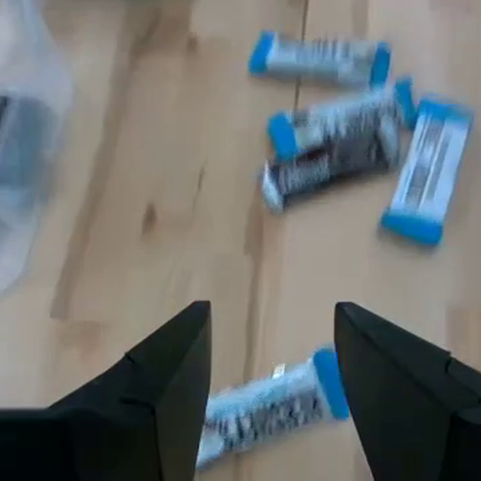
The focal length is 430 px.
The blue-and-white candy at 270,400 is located 115mm from the end effector's fingertips.
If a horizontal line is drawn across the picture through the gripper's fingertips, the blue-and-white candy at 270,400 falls below it.
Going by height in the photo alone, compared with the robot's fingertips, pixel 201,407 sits lower.
